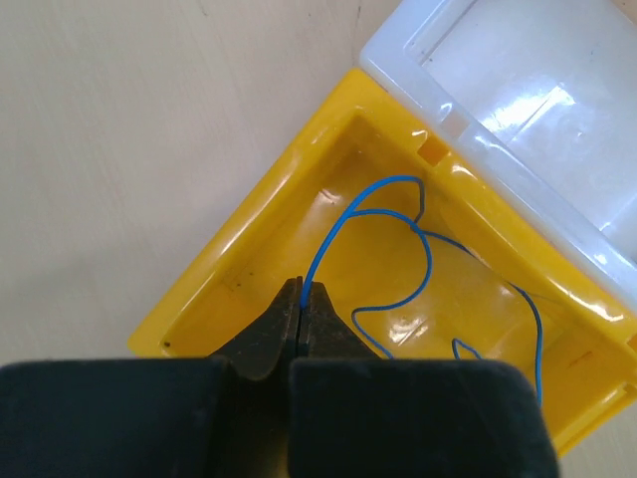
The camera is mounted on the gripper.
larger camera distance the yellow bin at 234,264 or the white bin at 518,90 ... the white bin
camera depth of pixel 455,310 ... 19.7 centimetres
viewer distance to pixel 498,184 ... 11.5 centimetres
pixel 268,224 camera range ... 14.2 centimetres
